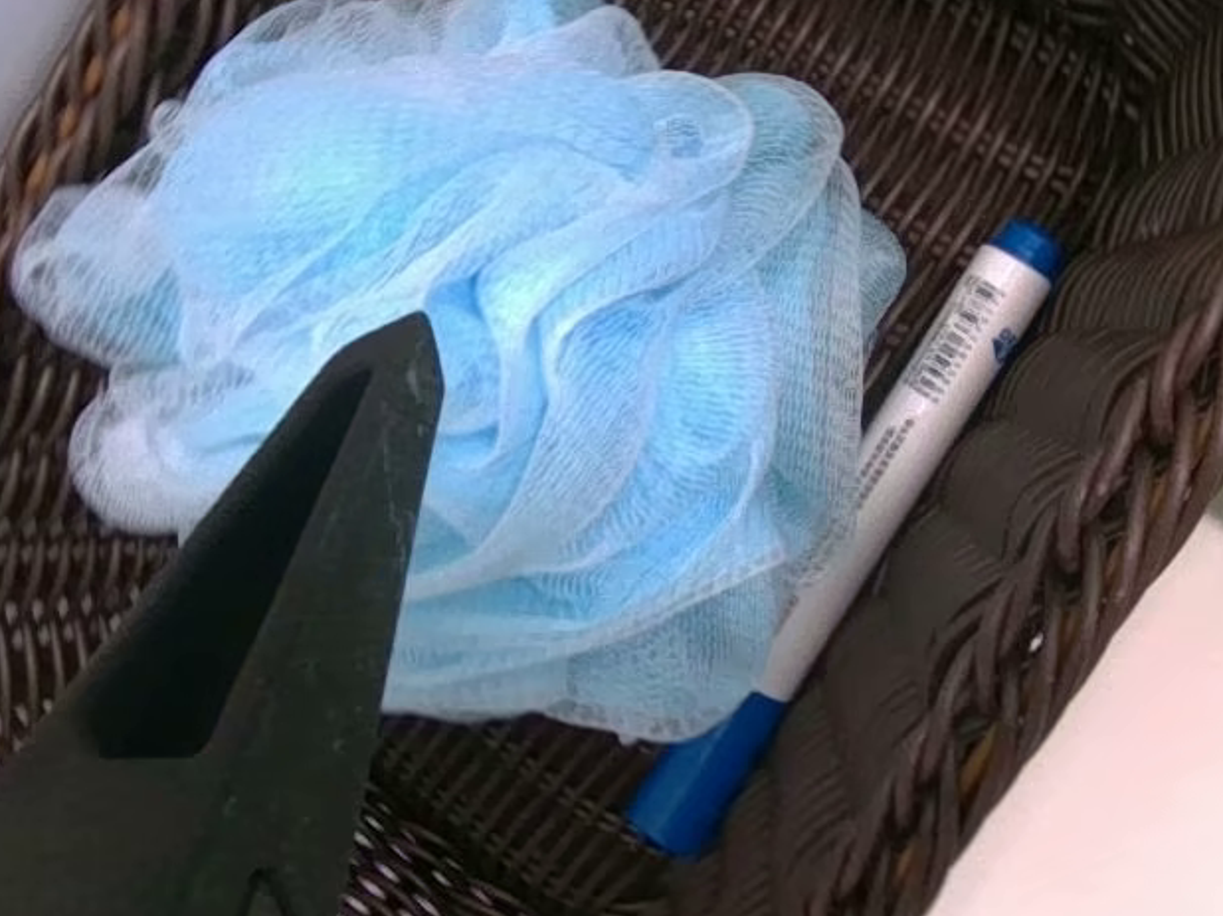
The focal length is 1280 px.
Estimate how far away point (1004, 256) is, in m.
0.259
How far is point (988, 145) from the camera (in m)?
0.274
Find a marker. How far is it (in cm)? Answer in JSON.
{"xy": [1006, 283], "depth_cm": 25.9}
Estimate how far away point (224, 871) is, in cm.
7.0
